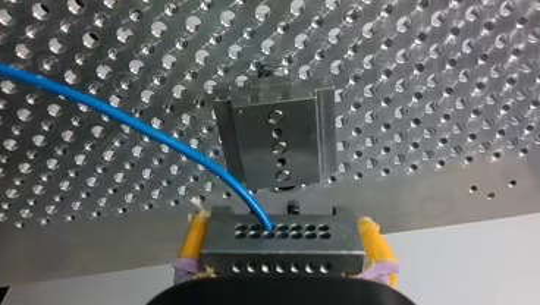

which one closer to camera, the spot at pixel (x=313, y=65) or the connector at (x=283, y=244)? the connector at (x=283, y=244)
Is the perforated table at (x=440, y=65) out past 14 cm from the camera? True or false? true
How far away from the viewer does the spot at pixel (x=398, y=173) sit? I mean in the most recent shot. 32.4 cm
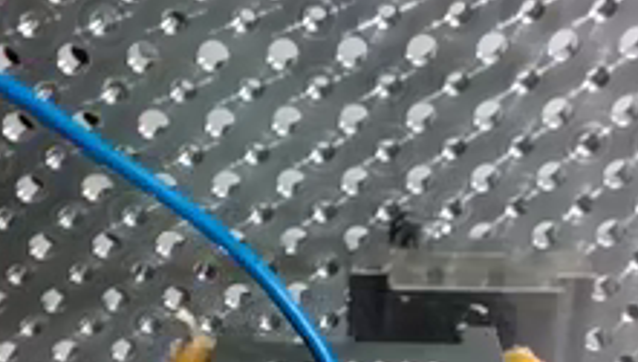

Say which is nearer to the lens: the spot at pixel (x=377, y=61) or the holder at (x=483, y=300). the holder at (x=483, y=300)
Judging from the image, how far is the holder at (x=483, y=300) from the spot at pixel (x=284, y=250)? 13.9 cm
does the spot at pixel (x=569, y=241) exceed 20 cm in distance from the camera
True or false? true
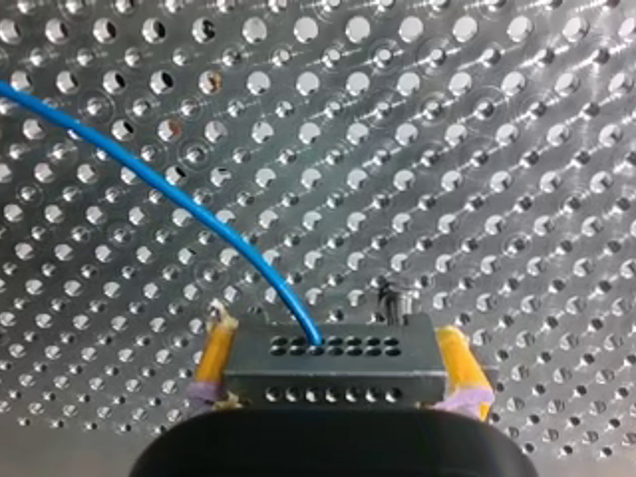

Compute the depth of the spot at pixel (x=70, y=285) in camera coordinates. 29.8 cm
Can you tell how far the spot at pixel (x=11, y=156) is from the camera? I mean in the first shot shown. 30.2 cm
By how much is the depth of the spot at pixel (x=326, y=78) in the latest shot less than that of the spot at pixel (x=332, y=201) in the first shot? 9.9 cm
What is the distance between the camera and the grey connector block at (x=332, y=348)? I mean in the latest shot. 11.6 cm
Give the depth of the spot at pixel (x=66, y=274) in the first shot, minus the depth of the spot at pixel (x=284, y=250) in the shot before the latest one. 10.0 cm
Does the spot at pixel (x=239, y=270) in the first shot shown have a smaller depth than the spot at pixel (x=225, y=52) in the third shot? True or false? true
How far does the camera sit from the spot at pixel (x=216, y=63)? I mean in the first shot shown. 26.8 cm
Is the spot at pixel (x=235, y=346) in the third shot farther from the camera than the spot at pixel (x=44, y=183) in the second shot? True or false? false
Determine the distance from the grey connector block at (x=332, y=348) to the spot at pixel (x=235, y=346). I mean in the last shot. 2.0 cm
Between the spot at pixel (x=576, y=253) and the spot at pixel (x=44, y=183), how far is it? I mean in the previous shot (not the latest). 16.7 cm
